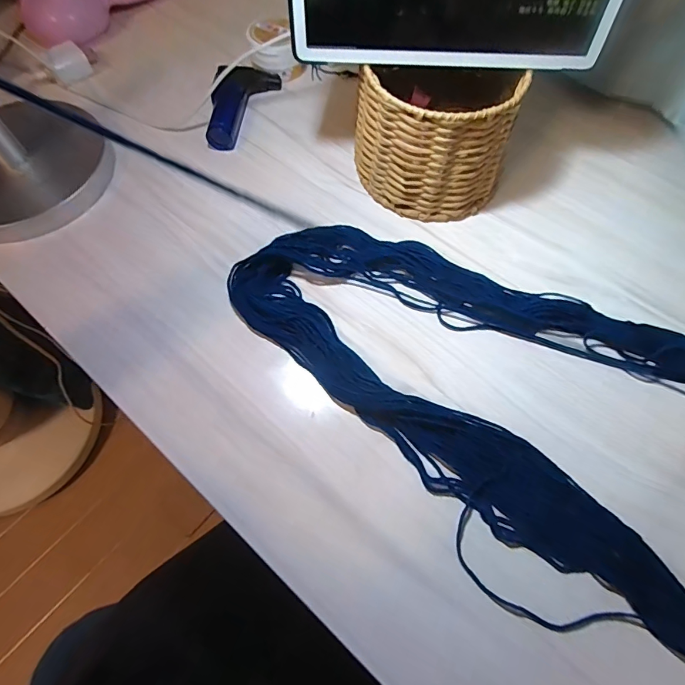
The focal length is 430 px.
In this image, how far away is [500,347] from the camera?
351 millimetres

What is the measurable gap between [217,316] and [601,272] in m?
0.35

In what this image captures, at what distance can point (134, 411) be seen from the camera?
0.33 m

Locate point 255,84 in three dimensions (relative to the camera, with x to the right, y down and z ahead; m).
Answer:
(-0.098, -0.291, 0.481)

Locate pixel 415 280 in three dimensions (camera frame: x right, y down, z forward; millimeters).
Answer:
(64, -55, 377)

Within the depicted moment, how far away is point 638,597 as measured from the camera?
0.28 m

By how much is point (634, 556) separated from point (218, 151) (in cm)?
50.6

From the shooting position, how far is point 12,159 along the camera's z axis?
1.380ft

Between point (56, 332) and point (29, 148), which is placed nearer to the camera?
point (56, 332)

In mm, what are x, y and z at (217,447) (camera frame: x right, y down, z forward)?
(-94, 79, 321)

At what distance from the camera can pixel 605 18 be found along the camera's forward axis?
30.9 cm

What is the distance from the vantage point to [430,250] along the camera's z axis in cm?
38.3

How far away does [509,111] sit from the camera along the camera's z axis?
32.5cm

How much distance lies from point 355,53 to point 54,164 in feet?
1.03

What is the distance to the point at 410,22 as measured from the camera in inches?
12.38

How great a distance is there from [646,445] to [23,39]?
0.84 meters

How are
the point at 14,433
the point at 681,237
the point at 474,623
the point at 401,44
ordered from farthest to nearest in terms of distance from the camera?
the point at 14,433 → the point at 681,237 → the point at 401,44 → the point at 474,623

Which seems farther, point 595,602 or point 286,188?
point 286,188

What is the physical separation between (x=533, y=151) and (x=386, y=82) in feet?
0.58

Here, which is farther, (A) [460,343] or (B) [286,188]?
(B) [286,188]

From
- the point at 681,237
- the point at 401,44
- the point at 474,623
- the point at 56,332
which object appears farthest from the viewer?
the point at 681,237

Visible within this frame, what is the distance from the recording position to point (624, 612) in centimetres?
27.2

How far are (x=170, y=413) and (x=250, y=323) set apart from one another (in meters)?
0.10
